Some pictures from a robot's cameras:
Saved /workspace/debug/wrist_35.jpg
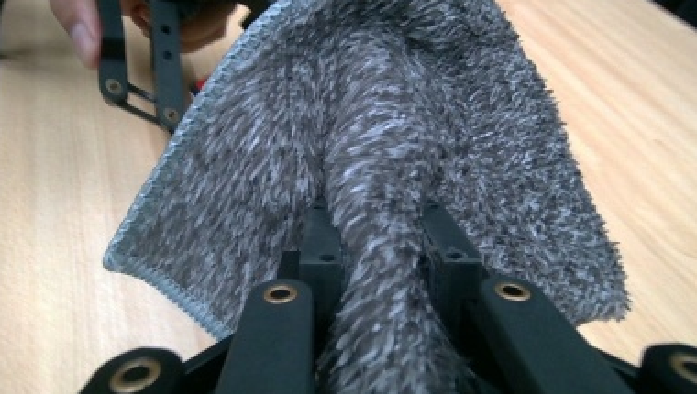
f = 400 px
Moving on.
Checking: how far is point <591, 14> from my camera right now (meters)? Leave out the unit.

0.404

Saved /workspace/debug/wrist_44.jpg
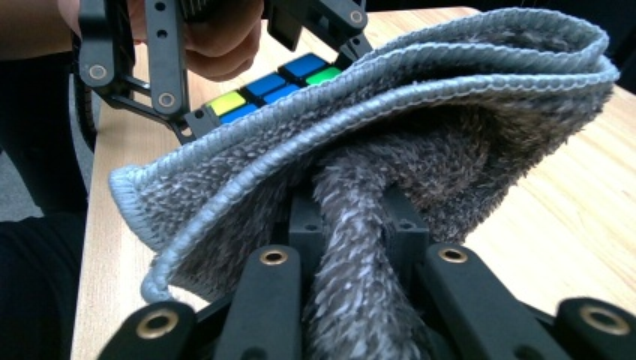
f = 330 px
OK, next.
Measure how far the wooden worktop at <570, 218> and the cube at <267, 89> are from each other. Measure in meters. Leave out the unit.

0.261

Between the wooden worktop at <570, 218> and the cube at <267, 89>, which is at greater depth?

wooden worktop

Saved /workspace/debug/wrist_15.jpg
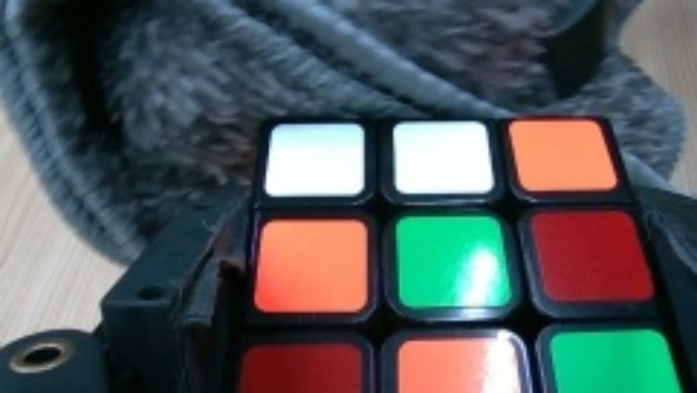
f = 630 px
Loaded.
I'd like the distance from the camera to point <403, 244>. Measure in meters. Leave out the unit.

0.087

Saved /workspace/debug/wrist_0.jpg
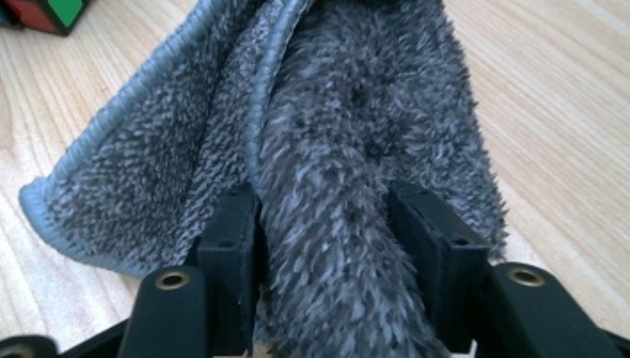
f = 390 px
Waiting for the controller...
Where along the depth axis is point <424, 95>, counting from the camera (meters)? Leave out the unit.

0.128

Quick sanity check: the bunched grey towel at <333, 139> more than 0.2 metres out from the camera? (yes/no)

No

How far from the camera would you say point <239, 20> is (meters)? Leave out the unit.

0.106

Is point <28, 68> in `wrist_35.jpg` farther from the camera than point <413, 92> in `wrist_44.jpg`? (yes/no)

Yes

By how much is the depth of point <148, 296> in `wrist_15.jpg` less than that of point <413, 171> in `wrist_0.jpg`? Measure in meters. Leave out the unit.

0.048

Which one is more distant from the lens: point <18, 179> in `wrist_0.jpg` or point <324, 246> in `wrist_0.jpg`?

point <18, 179> in `wrist_0.jpg`

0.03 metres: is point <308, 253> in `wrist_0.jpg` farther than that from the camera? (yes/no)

Yes

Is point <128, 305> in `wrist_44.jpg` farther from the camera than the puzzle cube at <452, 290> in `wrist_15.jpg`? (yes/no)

Yes

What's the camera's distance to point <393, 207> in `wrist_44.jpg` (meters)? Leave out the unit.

0.078

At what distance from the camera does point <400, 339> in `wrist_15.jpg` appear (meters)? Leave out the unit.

0.078

